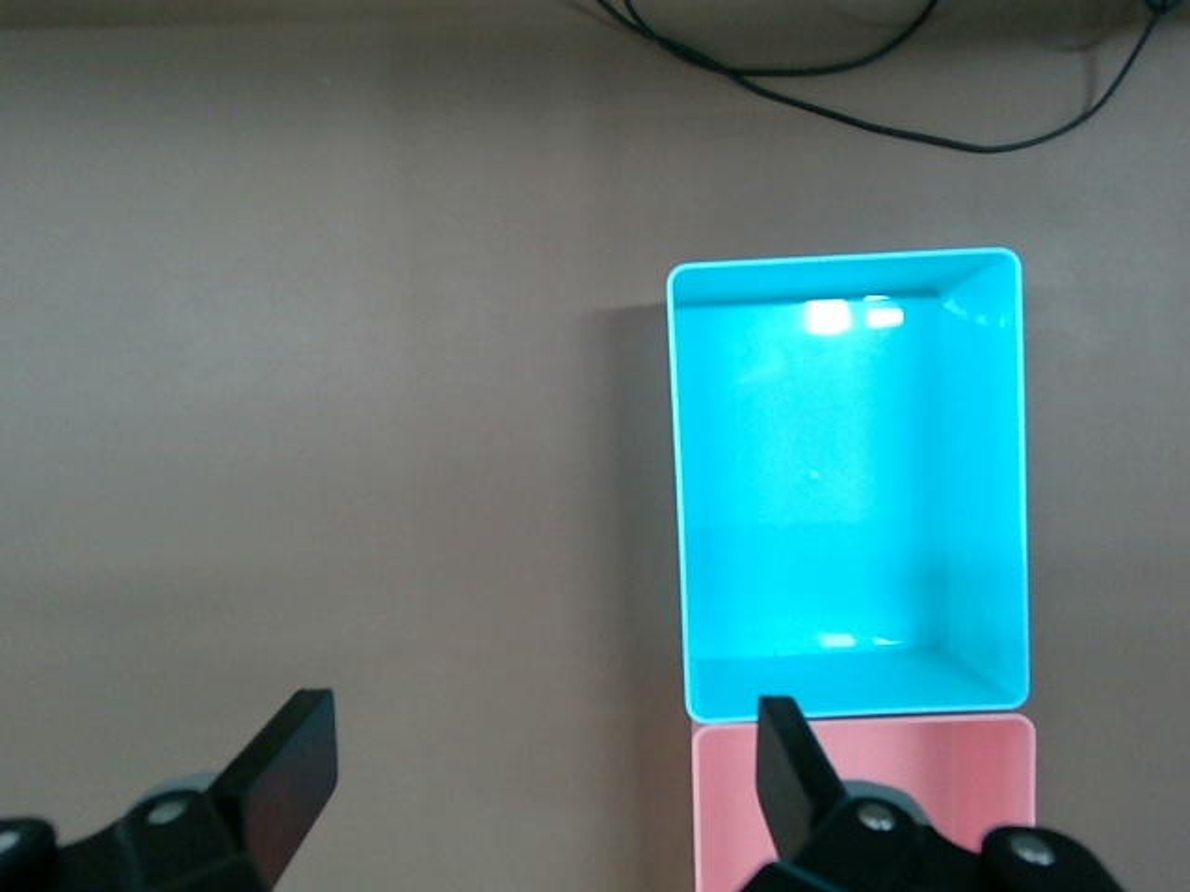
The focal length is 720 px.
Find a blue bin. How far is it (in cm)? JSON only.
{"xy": [845, 482], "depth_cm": 59.2}
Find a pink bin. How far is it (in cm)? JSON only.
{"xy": [949, 768], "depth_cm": 59.9}
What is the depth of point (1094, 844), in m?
0.603
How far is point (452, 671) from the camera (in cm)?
60.5
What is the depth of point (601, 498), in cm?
59.6
